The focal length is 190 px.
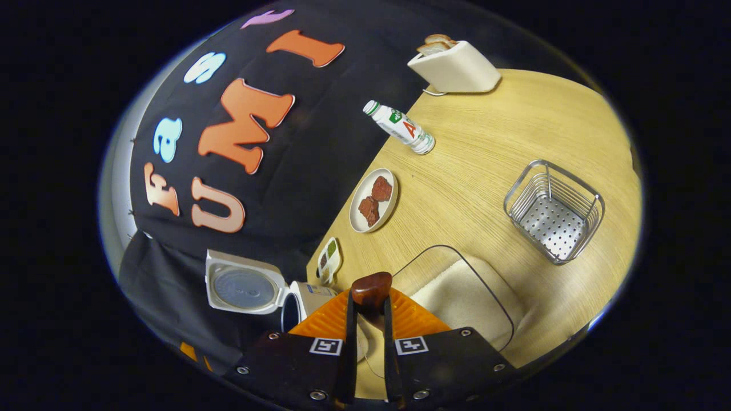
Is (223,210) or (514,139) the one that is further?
(223,210)

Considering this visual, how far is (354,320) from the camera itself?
9.1 centimetres

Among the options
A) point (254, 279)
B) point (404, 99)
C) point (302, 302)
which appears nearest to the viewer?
point (302, 302)

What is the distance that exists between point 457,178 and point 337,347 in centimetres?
35.3

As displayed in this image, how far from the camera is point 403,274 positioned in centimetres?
34.7

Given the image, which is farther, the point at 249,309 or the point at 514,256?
the point at 249,309

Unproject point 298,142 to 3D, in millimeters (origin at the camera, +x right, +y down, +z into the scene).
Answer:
(-261, -292, 630)

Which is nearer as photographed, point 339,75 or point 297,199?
point 339,75

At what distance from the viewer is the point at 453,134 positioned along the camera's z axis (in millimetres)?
367

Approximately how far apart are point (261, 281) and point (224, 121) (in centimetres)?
66.6

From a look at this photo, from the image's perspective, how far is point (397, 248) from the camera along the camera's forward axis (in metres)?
0.398

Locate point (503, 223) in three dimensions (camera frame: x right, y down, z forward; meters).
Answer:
(0.199, 0.023, 0.215)

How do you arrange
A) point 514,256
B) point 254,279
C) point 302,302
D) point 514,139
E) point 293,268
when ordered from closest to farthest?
1. point 514,256
2. point 514,139
3. point 302,302
4. point 254,279
5. point 293,268

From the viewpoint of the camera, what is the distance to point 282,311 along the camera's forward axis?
435 millimetres

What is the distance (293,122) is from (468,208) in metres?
0.647

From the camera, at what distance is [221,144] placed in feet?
1.689

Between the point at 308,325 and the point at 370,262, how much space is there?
39.4 cm

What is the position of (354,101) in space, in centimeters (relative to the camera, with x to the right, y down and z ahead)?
(-4.6, -46.5, 58.9)

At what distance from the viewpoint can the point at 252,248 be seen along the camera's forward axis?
2.916ft

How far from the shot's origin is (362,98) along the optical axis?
0.587 m

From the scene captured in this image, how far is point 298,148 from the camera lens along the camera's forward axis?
0.643 meters

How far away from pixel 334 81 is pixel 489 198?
0.663 meters

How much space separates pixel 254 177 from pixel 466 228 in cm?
76.1
